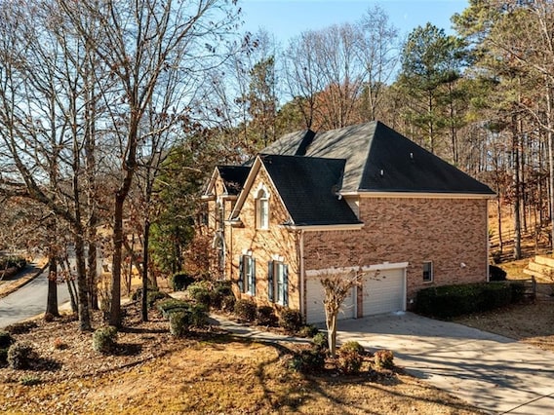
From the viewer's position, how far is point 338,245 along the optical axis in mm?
16414

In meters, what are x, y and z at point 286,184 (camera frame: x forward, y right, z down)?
(17.00, 0.39, -0.94)

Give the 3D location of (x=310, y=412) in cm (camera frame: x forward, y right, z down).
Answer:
(921, 75, 459)

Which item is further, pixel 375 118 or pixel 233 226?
pixel 375 118

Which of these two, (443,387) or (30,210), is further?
(30,210)

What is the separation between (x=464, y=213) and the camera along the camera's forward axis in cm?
1948

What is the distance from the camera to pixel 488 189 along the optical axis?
1996 centimetres

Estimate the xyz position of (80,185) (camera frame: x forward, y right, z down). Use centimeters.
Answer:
(1648, -781, -87)

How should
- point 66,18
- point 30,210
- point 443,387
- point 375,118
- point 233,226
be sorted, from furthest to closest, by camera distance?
point 375,118 → point 233,226 → point 30,210 → point 66,18 → point 443,387

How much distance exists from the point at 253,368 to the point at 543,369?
803 centimetres

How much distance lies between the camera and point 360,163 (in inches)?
718

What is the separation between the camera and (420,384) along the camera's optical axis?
410 inches

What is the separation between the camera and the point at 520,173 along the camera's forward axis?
36.6 meters

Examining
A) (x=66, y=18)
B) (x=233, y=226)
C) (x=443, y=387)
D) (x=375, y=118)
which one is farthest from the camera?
(x=375, y=118)

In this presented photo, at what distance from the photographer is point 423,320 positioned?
16397mm

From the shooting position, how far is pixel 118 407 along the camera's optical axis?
9.69 metres

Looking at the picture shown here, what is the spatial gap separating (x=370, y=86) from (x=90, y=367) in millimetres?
31728

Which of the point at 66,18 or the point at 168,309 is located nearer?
the point at 66,18

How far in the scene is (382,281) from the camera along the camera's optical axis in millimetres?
17504

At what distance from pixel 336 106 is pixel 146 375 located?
31863 mm

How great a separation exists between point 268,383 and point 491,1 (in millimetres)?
23467

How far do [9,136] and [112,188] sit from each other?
434 cm

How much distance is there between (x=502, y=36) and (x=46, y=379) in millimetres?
27285
